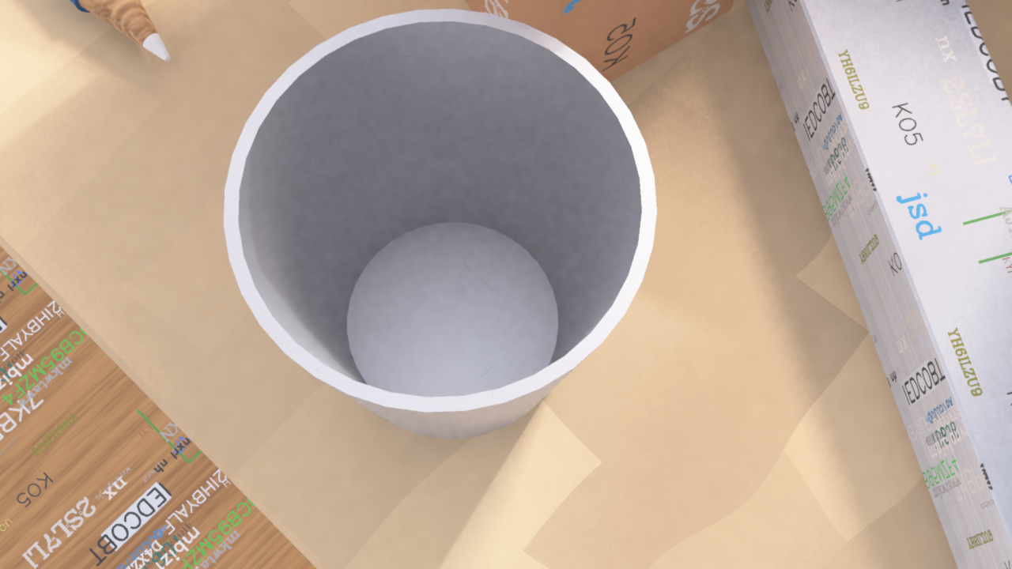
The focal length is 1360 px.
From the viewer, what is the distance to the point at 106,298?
1.206ft

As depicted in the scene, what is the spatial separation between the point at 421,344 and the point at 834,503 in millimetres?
115

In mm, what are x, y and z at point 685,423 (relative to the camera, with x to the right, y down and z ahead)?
(47, 37, 358)

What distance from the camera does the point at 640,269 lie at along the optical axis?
27.5cm

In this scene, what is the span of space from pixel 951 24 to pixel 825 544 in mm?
138

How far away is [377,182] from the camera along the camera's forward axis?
34.1 centimetres

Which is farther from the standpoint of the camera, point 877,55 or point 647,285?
point 647,285

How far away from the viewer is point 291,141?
0.983 feet

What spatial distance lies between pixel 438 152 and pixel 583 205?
41mm

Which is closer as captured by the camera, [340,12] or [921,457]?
[921,457]

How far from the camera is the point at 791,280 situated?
37.1cm

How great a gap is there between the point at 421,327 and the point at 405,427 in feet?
0.102

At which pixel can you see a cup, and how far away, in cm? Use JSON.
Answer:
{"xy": [440, 216], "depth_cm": 36.8}

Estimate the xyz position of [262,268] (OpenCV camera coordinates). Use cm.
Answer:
(-5.2, -0.3, 28.8)

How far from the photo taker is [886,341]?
1.163 ft

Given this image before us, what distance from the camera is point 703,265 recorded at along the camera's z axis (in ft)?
1.220

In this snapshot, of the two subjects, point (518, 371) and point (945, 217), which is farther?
point (518, 371)

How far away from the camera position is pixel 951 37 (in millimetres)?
349
